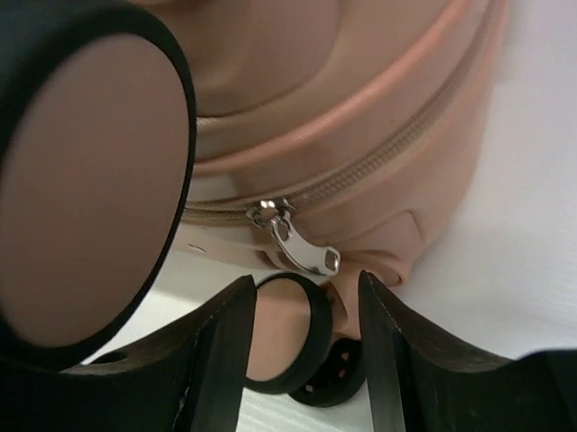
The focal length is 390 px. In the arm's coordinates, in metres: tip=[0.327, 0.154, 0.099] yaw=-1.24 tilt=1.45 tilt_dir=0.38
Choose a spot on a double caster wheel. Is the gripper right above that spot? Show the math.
Double caster wheel: at (341, 376)
Spot straight below the gripper: (330, 308)
Gap right in the image ≈ -0.007 m, after correcting for the viewing angle (in raw pixels, the point is right of the landing spot)
Gap up in the image ≈ -0.021 m
Image right, in the arm's axes = (cos(yaw), sin(yaw)) = (cos(-1.24), sin(-1.24)) = (0.325, -0.946)
Image up, in the arm's axes = (-sin(yaw), cos(yaw)) = (0.946, 0.325)
Move = gap right × image right + gap up × image up = -0.007 × (0.325, -0.946) + (-0.021) × (0.946, 0.325) = (-0.022, 0.000) m
Target = tip + move = (0.327, 0.154) + (-0.022, 0.000) = (0.305, 0.154) m
Distance to move = √((-0.022)² + 0.000²) = 0.022 m
Lined up (within 0.02 m)? 0.022 ≥ 0.02, so no
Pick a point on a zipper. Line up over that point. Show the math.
Zipper: at (314, 259)
Spot straight below the gripper: (330, 308)
Gap right in the image ≈ 0.004 m
Gap up in the image ≈ 0.009 m
Image right, in the arm's axes = (cos(yaw), sin(yaw)) = (cos(-1.24), sin(-1.24)) = (0.325, -0.946)
Image up, in the arm's axes = (-sin(yaw), cos(yaw)) = (0.946, 0.325)
Move = gap right × image right + gap up × image up = 0.004 × (0.325, -0.946) + 0.009 × (0.946, 0.325) = (0.010, -0.001) m
Target = tip + move = (0.327, 0.154) + (0.010, -0.001) = (0.337, 0.153) m
Distance to move = √(0.010² + (-0.001)²) = 0.010 m
Lined up to begin with (within 0.02 m)? 0.010 < 0.02, so yes
